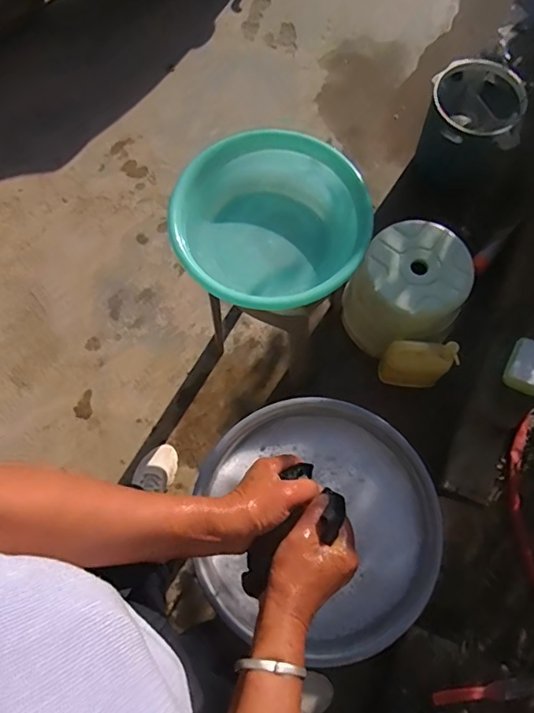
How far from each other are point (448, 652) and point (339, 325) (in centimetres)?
80.3

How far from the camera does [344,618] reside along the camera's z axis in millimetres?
718

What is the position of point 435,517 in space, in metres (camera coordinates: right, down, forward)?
(0.249, 0.237, 0.745)

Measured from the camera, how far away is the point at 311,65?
1659mm

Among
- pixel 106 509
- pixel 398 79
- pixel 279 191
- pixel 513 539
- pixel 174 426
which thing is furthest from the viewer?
pixel 398 79

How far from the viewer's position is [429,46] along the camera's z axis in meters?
1.669

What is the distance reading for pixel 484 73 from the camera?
1.326m

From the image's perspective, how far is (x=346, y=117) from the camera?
159.0 centimetres

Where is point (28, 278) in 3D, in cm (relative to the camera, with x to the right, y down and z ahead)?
(-69.0, -22.7, 145.7)

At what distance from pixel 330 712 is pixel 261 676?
3.033 feet

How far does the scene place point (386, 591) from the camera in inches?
28.36

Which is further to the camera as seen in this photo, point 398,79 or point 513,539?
point 398,79

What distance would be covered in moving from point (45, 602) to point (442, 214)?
4.643 ft

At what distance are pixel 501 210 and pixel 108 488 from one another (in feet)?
4.606

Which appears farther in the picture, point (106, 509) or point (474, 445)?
point (474, 445)

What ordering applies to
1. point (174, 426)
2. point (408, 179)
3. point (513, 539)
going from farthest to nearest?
point (408, 179) > point (174, 426) > point (513, 539)

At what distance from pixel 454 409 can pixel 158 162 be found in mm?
1131

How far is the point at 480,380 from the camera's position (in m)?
1.239

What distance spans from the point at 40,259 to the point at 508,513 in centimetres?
142.2

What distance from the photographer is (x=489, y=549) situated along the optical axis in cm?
112.1

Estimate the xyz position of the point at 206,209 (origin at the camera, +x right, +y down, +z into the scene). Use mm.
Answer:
(-111, -272, 930)

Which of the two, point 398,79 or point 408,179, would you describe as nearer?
point 408,179

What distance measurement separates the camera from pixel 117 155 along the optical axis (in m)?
1.540
